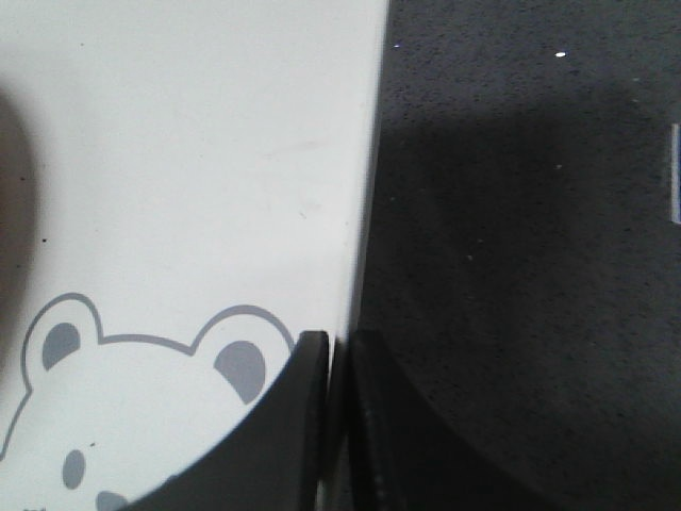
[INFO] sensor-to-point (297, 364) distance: 97 millimeters
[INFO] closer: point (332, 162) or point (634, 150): point (332, 162)
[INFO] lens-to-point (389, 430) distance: 77 millimeters
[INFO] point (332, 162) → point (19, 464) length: 140 millimeters
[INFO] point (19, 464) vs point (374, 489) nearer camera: point (374, 489)
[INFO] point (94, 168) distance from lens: 187 millimeters
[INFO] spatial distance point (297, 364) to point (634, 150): 319 millimeters
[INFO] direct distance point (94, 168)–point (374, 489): 161 millimeters
